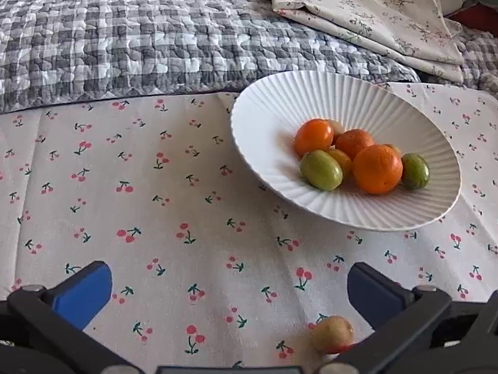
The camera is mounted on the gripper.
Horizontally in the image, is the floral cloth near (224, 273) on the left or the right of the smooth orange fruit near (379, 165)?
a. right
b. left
b.
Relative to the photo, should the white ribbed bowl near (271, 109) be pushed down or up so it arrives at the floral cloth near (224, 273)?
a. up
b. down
b.
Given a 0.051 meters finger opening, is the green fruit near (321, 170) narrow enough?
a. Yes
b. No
a.
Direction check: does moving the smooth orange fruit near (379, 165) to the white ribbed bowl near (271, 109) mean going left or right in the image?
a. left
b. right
a.
